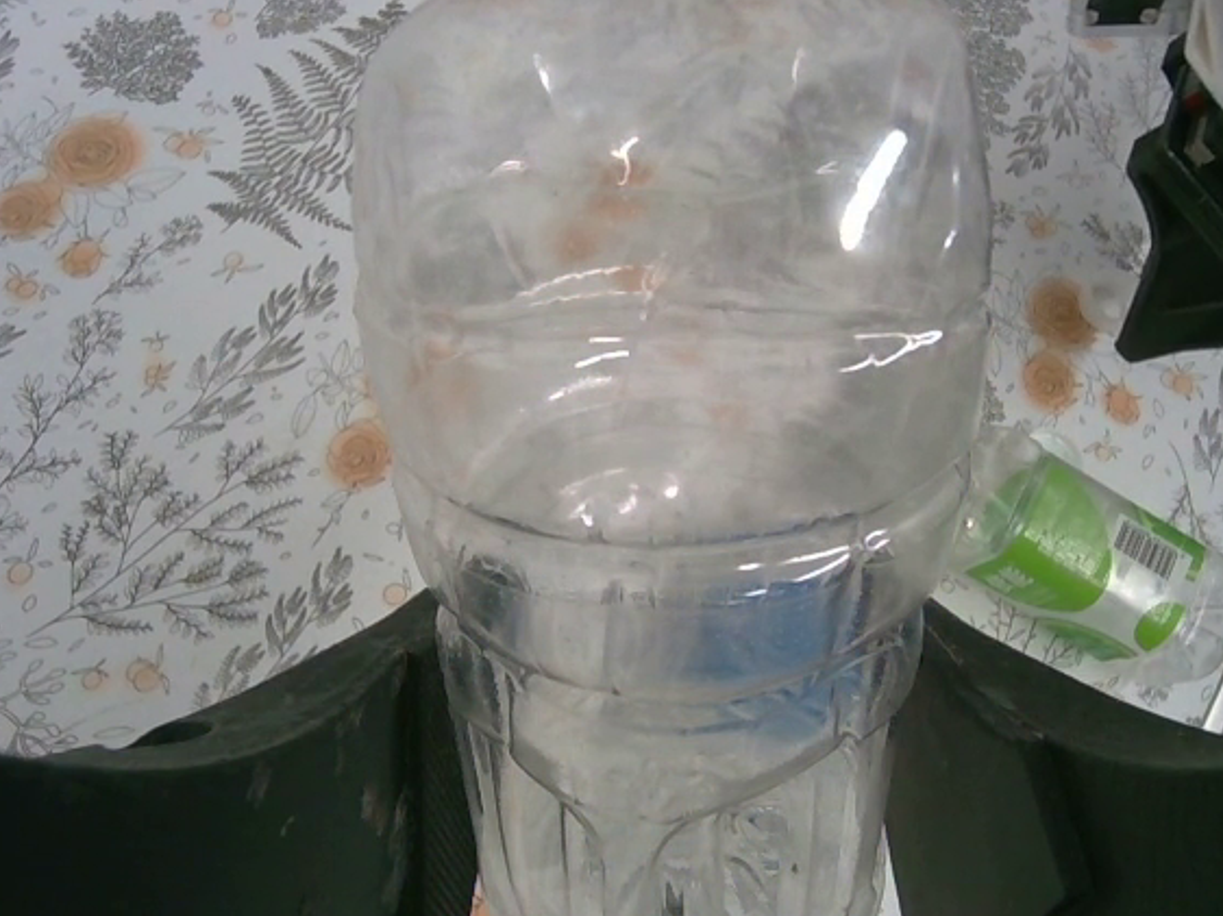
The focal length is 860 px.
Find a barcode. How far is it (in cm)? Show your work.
Location: (1132, 542)
Edges: (1117, 531), (1175, 566)
Span in pixels = √((1175 − 1117)² + (566 − 531)²) = 68 px
Physical span ≈ 2.7 cm
Depth = focal length × physical span ÷ span in pixels = 860 × 2.7 ÷ 68 = 34.1 cm
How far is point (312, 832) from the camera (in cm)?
7.5
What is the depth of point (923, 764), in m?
0.103
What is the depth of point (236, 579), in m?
0.352
